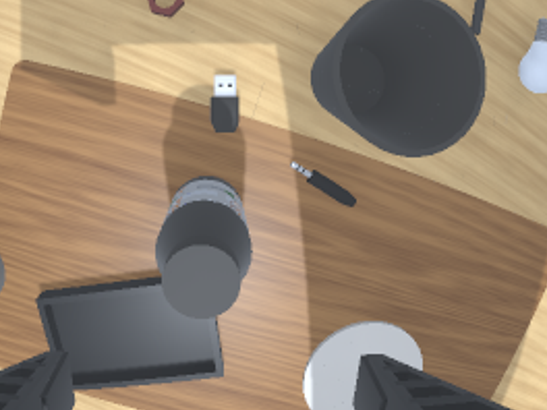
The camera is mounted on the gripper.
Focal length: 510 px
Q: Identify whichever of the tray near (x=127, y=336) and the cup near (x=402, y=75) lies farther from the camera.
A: the tray
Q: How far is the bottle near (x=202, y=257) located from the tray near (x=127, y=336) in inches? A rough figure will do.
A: around 6 inches
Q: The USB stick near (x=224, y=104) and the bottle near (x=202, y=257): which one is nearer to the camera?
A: the bottle
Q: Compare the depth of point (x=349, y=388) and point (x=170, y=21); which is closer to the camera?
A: point (x=170, y=21)
